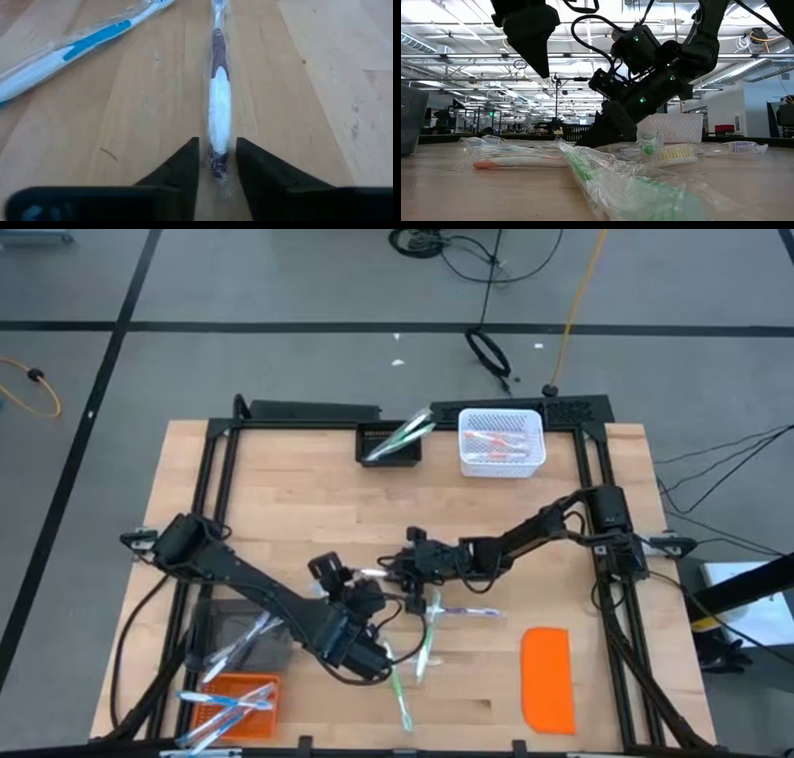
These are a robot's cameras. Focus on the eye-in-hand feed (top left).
Let me know the depth of the blue-and-white toothbrush at [73, 50]. I need it in inches.
Answer:
Approx. 5.4 inches.
How far away does the point at [31, 77] sit from the point where this was shot, in inches?
Answer:
Approx. 4.8 inches.
how far apart the blue-and-white toothbrush at [73, 50] and the point at [333, 57]
I need it in inches.
Answer:
Approx. 7.8 inches.
Check whether the distance from the camera to the point at [203, 32] exceeds 3 inches.
Answer:
Yes.
The point at [263, 120] and the point at [262, 71]: which is further from the camera?
Answer:
The point at [262, 71].
What's the distance from my viewpoint to the point at [258, 192], in inches?
Answer:
Approx. 2.9 inches.
how far between the point at [187, 153] and the point at [258, 192]
I need it in inches.
Answer:
Approx. 1.2 inches.
